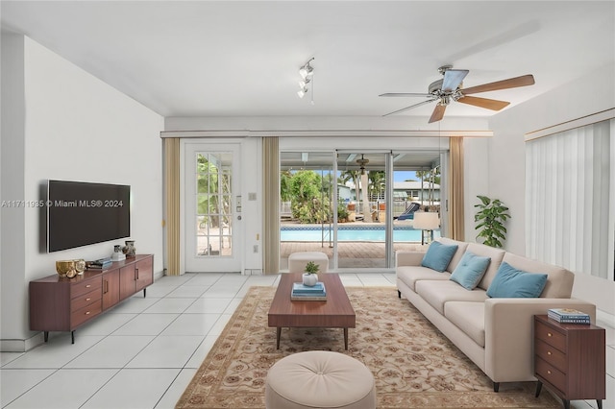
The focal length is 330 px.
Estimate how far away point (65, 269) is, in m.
3.049
